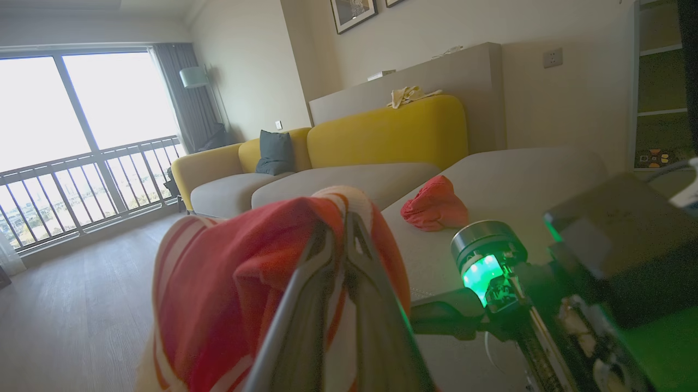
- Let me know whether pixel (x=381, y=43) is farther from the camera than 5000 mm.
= no
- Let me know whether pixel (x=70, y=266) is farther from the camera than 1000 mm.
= yes
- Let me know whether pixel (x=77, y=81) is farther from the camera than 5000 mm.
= no
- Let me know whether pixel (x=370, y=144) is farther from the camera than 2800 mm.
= no
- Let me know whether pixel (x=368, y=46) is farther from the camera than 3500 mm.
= no
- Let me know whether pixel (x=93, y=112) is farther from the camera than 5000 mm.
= no
